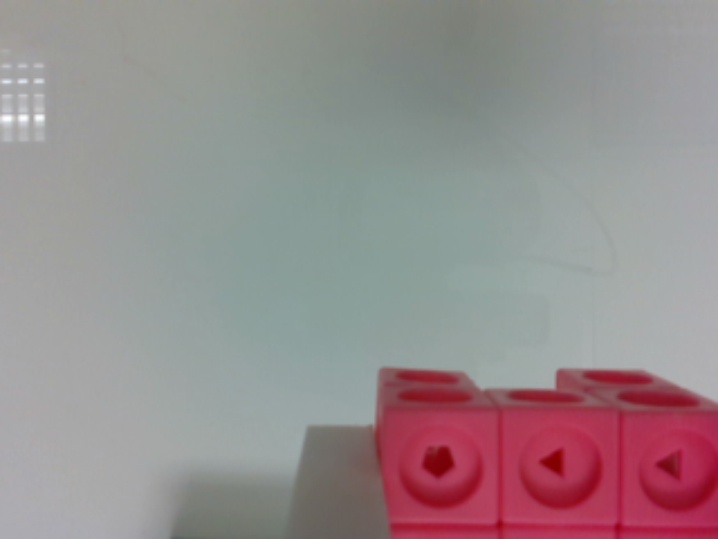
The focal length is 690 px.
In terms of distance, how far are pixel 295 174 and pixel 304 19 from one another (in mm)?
56

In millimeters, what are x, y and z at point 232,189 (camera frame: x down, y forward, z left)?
(-29, 251, 47)

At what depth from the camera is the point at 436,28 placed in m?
0.250

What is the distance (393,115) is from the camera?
0.251m

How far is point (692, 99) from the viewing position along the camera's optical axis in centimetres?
25.1

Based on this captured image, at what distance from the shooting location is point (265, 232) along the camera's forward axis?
0.252 m

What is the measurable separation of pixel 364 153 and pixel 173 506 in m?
0.147

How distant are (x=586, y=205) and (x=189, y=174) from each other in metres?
0.145

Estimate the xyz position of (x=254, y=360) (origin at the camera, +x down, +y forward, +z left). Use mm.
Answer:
(34, 253, 39)

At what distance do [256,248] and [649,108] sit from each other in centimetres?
15.1

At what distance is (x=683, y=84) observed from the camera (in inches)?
9.89

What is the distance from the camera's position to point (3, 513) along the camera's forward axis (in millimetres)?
255

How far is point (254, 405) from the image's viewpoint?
254 mm

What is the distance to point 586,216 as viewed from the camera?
25.2 centimetres

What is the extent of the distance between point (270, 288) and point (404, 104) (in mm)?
83

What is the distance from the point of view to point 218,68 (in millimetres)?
250

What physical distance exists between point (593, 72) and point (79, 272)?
0.656 ft

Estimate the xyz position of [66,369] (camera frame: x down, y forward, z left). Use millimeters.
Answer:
(37, 253, 107)
